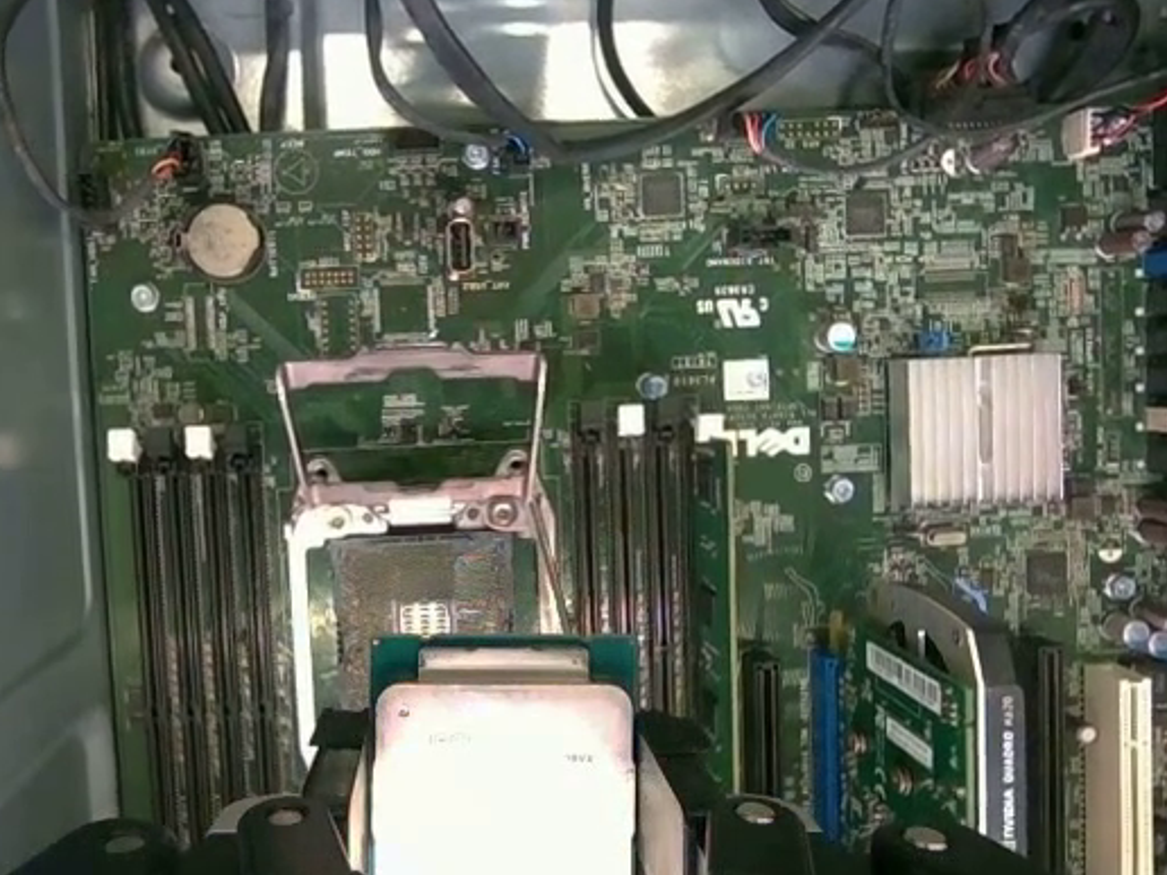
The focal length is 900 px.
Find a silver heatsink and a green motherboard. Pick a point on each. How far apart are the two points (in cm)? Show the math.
Silver heatsink: pixel (975, 435), depth ≈ 24.8 cm
Green motherboard: pixel (713, 306), depth ≈ 25.6 cm
Offset in the image plane ≈ 8.1 cm
Depth offset = 25.6 - 24.8 = 0.8 cm
Straight-line distance = √(offset in the image plane² + depth offset²) = √(8.1² + 0.8²) = 8.1 cm
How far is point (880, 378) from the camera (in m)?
0.258
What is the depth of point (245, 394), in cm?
25.5
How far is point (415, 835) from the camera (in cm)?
13.3
